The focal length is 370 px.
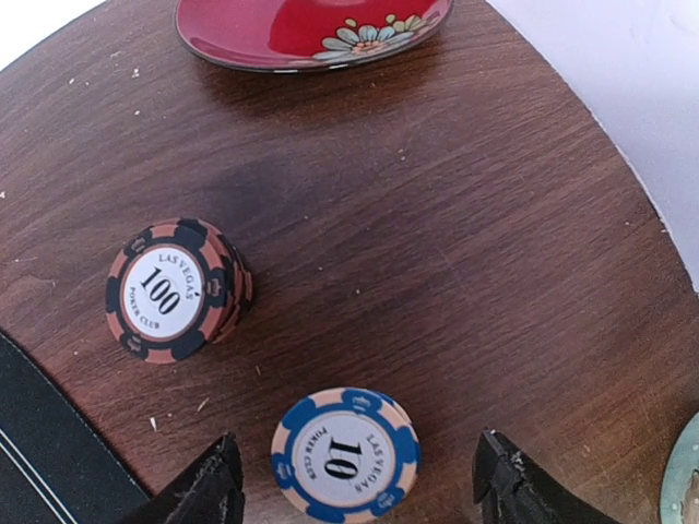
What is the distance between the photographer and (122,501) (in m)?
0.106

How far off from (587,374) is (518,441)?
1.54 inches

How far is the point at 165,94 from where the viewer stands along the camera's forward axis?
0.544 feet

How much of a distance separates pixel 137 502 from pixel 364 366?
109mm

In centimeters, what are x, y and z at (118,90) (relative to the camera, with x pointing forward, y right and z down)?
(16.9, -13.7, -9.8)

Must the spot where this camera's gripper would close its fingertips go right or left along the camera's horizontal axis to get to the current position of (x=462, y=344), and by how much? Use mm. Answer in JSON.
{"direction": "right", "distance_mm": 37}

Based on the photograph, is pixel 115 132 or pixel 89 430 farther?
pixel 115 132

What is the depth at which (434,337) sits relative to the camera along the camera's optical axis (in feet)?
0.424

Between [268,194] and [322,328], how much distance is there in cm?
5.8

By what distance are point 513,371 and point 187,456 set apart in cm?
12.7

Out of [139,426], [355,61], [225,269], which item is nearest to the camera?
[225,269]

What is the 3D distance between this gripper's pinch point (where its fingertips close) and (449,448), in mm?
43

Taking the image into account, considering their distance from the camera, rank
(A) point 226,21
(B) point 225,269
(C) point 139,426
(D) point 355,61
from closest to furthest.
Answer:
(B) point 225,269 → (C) point 139,426 → (D) point 355,61 → (A) point 226,21

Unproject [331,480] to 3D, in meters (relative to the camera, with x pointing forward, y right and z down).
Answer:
(0.088, -0.006, 0.060)

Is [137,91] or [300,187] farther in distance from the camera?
[137,91]

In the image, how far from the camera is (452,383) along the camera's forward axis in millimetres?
124

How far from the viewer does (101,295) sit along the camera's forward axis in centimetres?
13.4

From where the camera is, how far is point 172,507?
0.187ft

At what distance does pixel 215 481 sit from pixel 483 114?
0.177 metres

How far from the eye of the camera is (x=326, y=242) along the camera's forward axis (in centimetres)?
14.0

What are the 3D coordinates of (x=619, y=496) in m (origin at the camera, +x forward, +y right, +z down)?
(0.107, 0.113, 0.101)

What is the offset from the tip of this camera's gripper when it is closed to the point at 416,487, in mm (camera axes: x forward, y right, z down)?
(21, 20, 26)

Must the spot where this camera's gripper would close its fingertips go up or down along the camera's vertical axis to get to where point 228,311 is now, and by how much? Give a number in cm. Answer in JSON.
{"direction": "up", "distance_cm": 4.0}

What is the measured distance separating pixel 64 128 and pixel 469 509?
0.278 meters

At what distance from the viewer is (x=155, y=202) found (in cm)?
14.7

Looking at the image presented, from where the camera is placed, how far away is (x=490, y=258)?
5.43 inches
